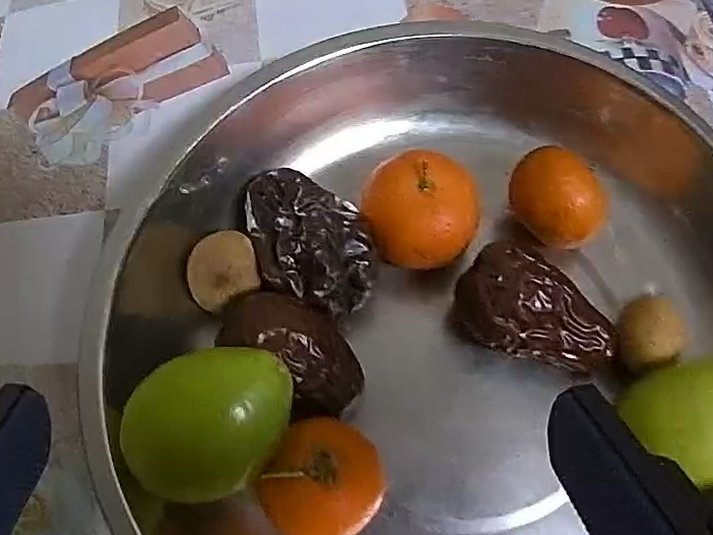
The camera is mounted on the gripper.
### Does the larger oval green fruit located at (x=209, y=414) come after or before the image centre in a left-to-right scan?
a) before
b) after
a) before

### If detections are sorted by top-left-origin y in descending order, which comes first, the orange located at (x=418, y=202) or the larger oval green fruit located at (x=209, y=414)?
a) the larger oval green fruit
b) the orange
a) the larger oval green fruit

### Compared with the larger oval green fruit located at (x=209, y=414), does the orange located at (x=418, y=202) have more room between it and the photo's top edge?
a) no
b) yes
a) no

